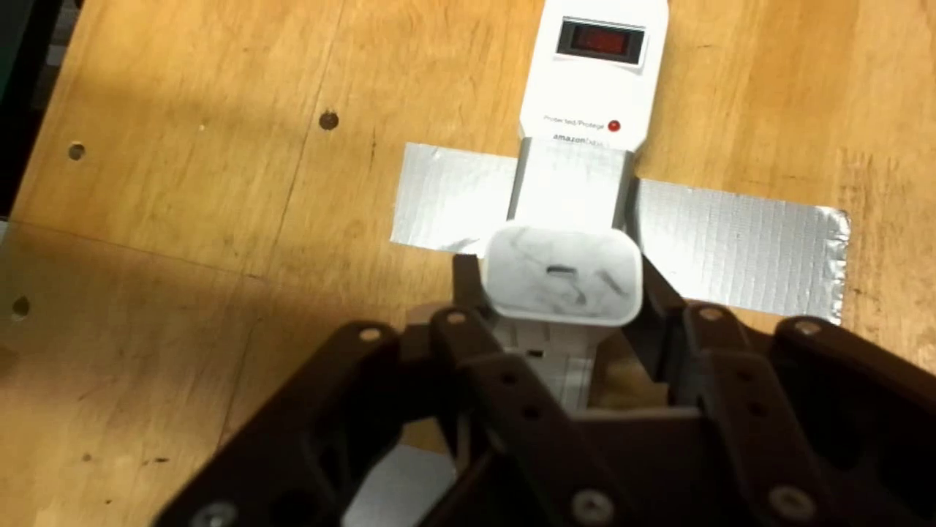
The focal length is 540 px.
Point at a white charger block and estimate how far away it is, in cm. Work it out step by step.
Pixel: (560, 275)
Opposite edges: (483, 269), (642, 280)
Apparent size = sqrt((642 - 483)^2 + (280 - 269)^2) = 159 px
Actual size ≈ 4.2 cm
Distance from the camera = focal length * actual size / apparent size = 540 * 4.2 / 159 = 14.3 cm
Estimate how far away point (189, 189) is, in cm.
25.8
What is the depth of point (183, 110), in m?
0.265
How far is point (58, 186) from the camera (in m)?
0.267
